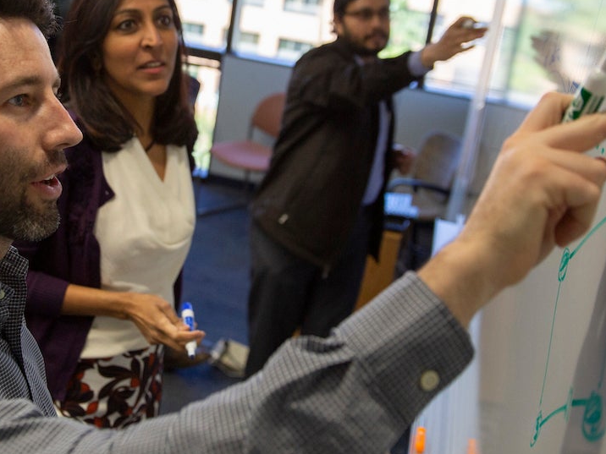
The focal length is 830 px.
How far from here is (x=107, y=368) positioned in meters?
1.73

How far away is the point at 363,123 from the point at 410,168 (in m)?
2.39

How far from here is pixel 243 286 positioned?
473 cm

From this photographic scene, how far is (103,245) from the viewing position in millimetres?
1686

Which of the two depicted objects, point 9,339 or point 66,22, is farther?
point 66,22

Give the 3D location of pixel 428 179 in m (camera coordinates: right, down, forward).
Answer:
(0.73, -0.28, 5.02)

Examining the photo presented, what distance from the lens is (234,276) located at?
487 centimetres

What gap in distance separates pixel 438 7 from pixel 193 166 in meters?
4.34

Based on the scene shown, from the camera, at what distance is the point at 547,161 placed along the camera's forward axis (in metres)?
0.67

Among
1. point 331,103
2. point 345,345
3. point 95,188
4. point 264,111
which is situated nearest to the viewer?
point 345,345

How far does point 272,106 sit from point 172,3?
3.98m

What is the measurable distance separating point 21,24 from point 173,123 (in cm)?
98

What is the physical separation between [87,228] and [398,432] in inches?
45.1

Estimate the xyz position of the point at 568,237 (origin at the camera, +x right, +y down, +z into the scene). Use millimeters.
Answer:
(218, 8, 718)

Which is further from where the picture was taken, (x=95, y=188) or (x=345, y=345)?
(x=95, y=188)

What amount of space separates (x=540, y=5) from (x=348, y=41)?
867 mm

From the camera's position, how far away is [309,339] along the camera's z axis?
2.09ft

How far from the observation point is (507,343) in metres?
1.46

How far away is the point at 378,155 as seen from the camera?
2.96 metres

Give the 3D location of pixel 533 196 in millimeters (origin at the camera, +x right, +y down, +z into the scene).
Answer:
(175, -24, 662)

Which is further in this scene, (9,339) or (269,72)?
(269,72)

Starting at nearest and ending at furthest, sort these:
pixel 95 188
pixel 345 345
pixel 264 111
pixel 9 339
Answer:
1. pixel 345 345
2. pixel 9 339
3. pixel 95 188
4. pixel 264 111

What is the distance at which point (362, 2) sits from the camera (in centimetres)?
275
